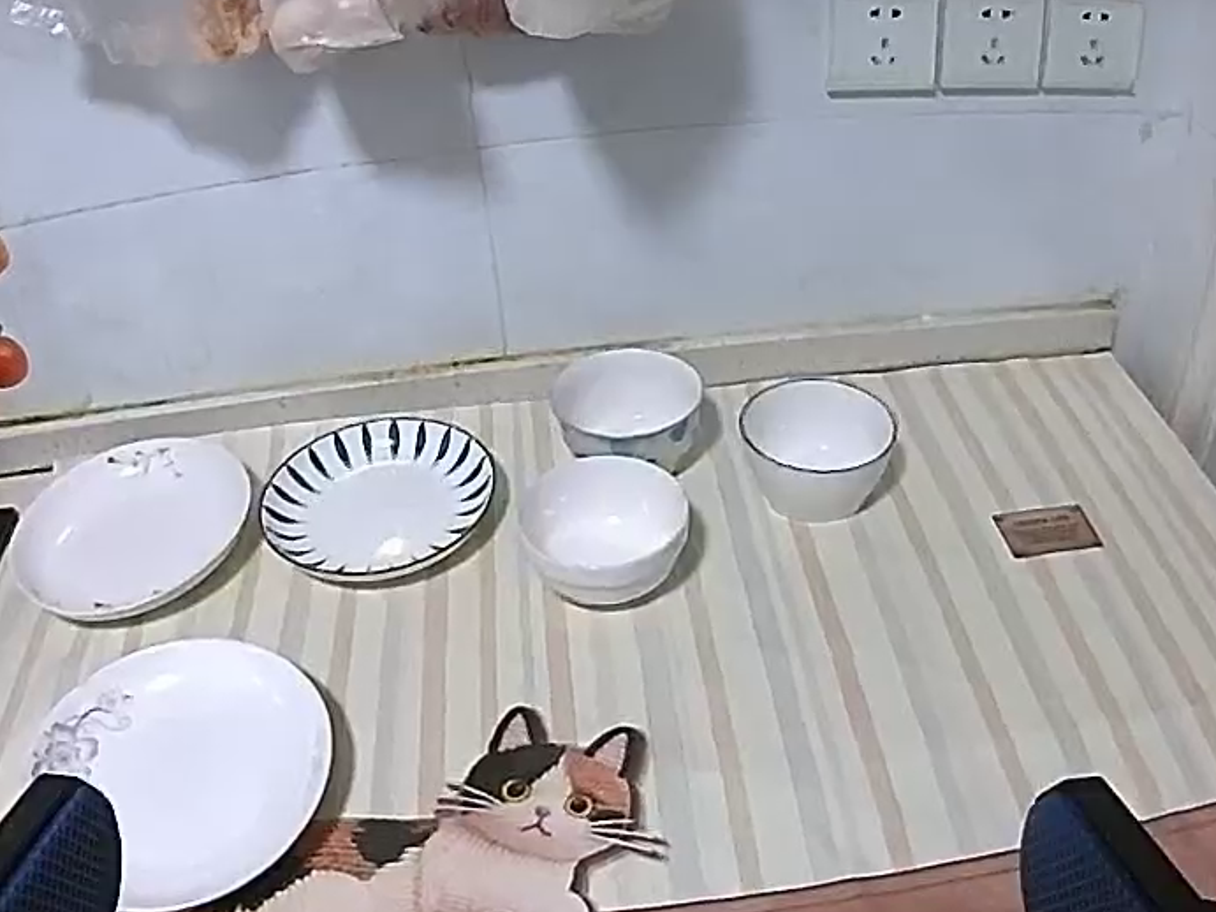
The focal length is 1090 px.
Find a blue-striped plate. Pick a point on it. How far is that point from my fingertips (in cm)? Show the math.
Where the fingertips would meet: pixel (579, 774), depth ~ 12.9 cm
Blue-striped plate: pixel (377, 497), depth ~ 83.7 cm
Forward = object depth - fingertip depth = 83.7 - 12.9 = 70.8 cm
Right of the fingertips ~ -15.1 cm
Down from the fingertips ~ -1.9 cm
Total distance = sqrt(forward**2 + right**2 + down**2) = sqrt(70.8**2 + (-15.1)**2 + (-1.9)**2) = 72.4 cm
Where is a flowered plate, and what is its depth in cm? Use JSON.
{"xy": [201, 775], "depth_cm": 63.2}
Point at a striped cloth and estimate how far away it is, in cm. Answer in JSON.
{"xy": [931, 687], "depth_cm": 64.6}
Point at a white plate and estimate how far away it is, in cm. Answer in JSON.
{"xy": [134, 529], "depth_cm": 82.5}
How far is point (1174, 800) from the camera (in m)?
0.55
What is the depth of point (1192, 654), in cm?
63.6
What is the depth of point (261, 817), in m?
0.59
